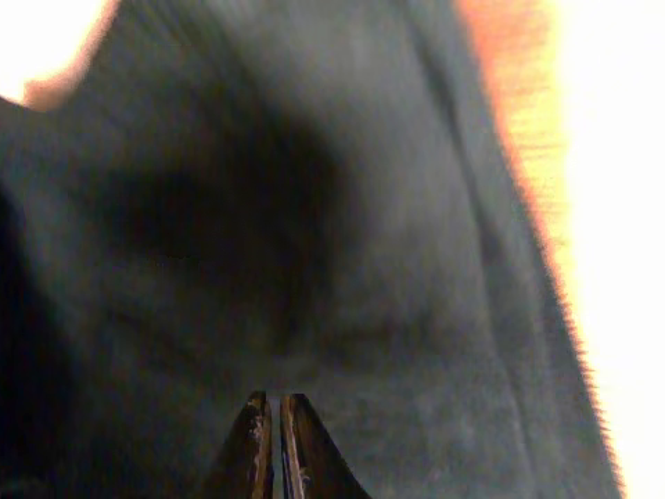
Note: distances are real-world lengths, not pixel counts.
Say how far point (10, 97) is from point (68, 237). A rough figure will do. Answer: 3 inches
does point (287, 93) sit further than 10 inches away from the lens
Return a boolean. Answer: False
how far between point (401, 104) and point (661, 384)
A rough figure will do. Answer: 3 inches
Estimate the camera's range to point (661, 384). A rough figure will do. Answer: 4 inches
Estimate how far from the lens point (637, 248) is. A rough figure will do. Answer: 4 inches
